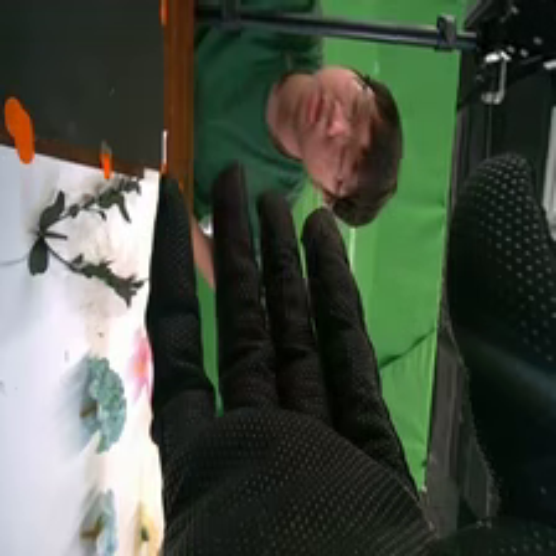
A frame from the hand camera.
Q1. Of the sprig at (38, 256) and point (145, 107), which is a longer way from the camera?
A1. point (145, 107)

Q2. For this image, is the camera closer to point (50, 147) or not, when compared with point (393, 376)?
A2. yes

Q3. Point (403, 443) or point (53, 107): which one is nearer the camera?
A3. point (53, 107)

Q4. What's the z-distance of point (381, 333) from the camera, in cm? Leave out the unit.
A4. 134.6

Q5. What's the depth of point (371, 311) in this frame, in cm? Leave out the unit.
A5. 133.7

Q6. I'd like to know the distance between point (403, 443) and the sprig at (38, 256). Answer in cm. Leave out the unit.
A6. 154.0

